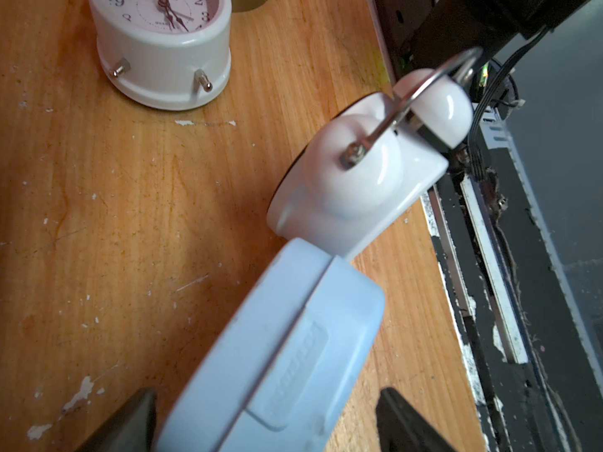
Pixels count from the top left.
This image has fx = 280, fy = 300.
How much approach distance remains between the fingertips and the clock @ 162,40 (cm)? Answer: 12.3 cm
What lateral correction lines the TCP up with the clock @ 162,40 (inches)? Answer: Left: 2.2 in
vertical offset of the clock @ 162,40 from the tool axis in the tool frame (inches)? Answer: Up: 4.4 in
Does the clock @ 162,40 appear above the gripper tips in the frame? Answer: Yes
